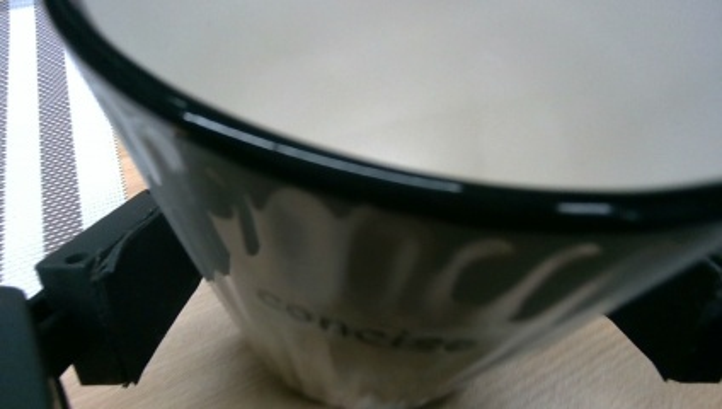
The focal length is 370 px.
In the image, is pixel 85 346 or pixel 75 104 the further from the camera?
pixel 75 104

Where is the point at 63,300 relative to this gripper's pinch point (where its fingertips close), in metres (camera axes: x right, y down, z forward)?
(-0.052, 0.020, -0.049)

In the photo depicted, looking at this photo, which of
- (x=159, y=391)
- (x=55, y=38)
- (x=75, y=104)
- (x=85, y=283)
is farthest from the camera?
(x=55, y=38)

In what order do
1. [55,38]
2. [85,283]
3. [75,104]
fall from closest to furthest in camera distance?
[85,283]
[75,104]
[55,38]

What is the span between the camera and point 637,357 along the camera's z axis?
0.113m

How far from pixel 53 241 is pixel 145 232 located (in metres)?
0.081

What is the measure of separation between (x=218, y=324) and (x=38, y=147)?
0.106 m

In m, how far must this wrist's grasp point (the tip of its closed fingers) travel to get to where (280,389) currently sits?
0.062

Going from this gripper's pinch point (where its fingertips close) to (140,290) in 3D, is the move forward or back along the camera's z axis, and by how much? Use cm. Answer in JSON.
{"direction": "back", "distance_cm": 4.2}

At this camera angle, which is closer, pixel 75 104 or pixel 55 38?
pixel 75 104

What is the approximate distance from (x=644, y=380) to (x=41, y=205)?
20.3 cm

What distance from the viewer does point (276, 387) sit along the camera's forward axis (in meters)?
0.101

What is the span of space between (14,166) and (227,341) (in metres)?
0.109

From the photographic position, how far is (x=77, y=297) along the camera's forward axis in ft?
0.191

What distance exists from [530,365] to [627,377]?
29 mm

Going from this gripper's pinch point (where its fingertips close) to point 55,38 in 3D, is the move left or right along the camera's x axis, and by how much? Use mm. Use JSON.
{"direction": "left", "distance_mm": 156}

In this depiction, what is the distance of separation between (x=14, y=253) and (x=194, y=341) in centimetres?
6.8

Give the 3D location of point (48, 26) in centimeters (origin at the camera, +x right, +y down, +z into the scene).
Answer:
(-15.9, -9.1, 18.7)

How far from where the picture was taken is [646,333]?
0.223 ft

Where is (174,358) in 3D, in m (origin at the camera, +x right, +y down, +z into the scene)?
(-0.052, 0.043, 0.103)

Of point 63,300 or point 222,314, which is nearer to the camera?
point 63,300

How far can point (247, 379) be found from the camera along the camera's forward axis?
0.101 meters

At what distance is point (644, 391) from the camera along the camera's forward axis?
4.22 inches

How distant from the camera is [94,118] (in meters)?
0.153

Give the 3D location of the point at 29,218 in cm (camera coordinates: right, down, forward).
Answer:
(-11.2, 0.5, 12.4)

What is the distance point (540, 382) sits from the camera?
0.106 metres

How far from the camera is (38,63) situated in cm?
17.0
